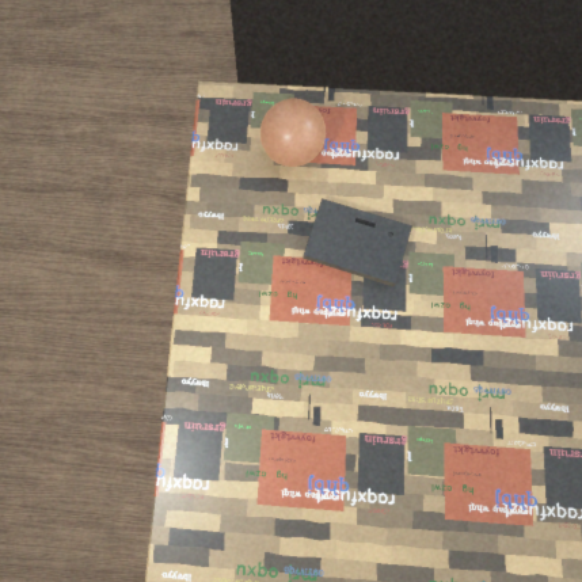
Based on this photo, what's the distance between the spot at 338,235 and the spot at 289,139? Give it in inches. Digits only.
4.2

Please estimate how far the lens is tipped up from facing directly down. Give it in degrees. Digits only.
12

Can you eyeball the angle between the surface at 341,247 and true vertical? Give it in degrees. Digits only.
90

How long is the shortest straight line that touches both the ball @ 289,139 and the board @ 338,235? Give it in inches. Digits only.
1.5

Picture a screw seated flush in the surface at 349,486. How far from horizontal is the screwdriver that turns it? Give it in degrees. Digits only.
90

